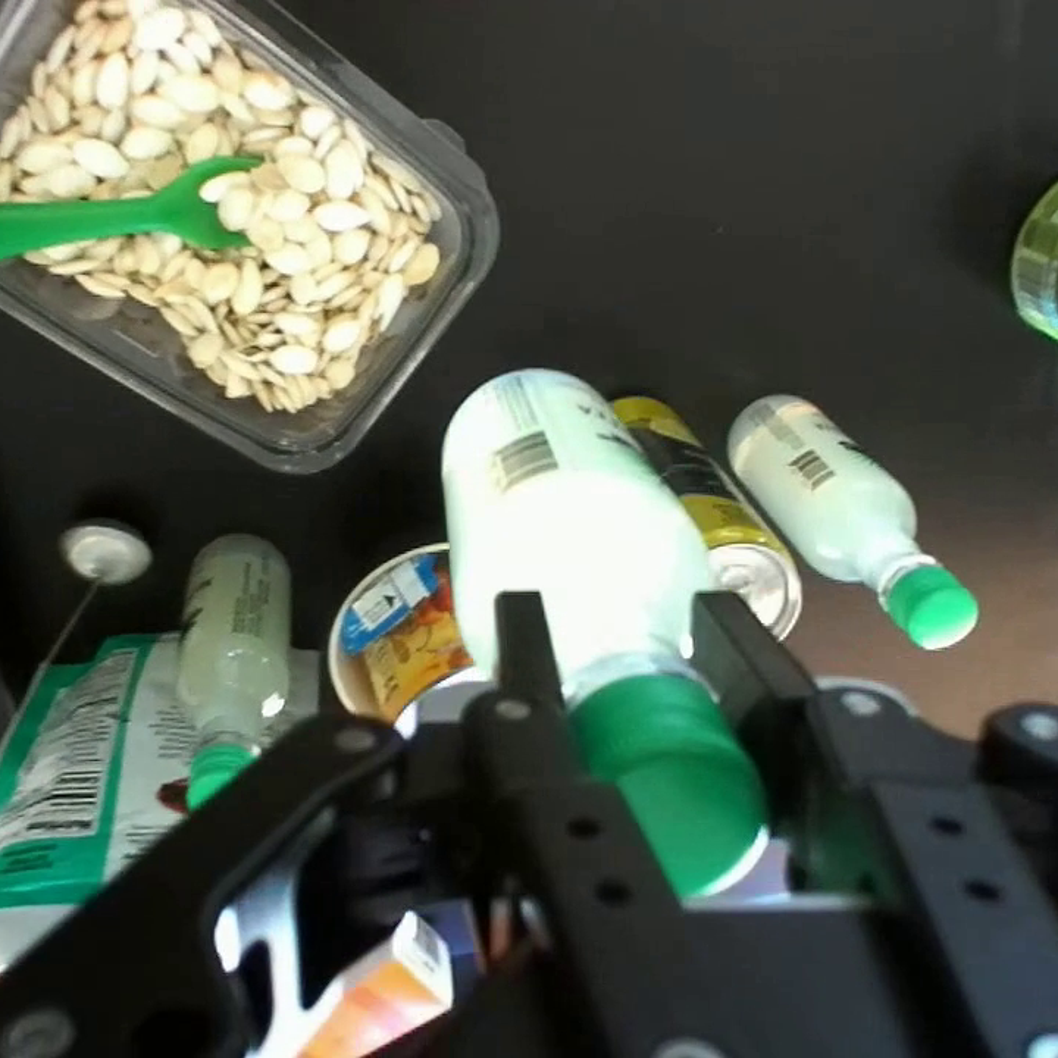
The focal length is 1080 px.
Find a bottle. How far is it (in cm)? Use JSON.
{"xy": [841, 509], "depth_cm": 43.1}
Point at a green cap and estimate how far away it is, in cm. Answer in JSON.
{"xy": [651, 729], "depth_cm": 13.5}
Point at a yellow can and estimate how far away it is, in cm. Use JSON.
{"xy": [750, 556], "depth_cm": 40.1}
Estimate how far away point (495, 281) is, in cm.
47.3
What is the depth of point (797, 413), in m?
0.492
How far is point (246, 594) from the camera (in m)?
0.469
